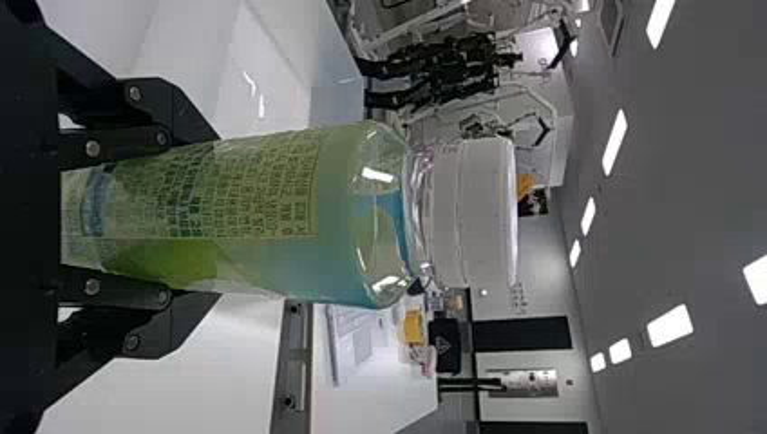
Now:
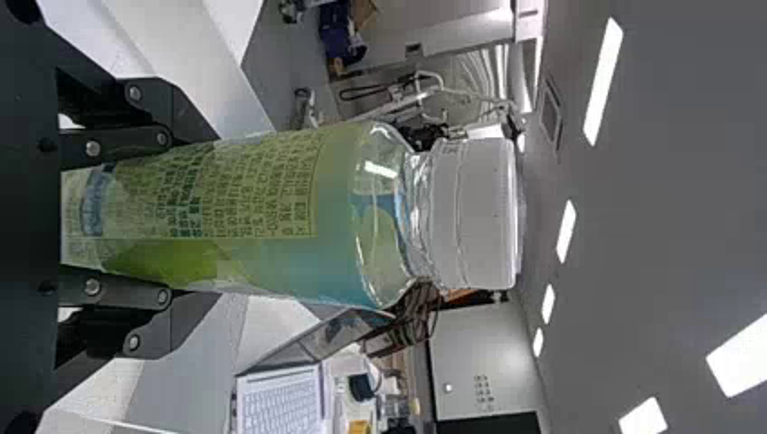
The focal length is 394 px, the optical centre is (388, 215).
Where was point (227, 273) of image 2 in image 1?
on the gripper
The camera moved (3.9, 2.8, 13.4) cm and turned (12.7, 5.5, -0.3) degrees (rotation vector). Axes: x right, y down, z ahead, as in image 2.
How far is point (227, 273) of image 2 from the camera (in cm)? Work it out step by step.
Same point in image 1: it moves with the camera, so can't triangulate
Depth by eye ≈ 11.5 cm
